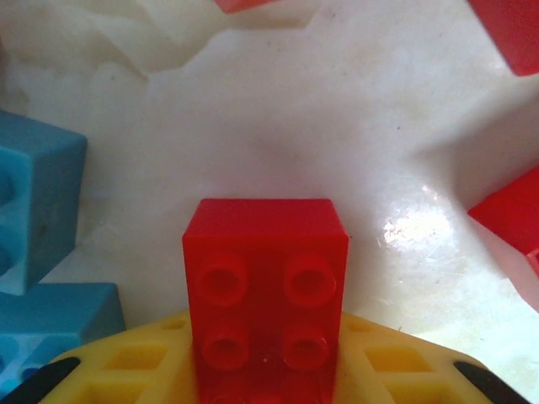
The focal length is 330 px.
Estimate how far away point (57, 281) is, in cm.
8.9
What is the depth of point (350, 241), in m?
0.08
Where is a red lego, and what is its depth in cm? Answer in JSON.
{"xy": [266, 258], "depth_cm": 6.4}
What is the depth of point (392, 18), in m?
0.07
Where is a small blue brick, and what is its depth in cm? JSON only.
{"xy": [42, 155], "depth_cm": 6.0}
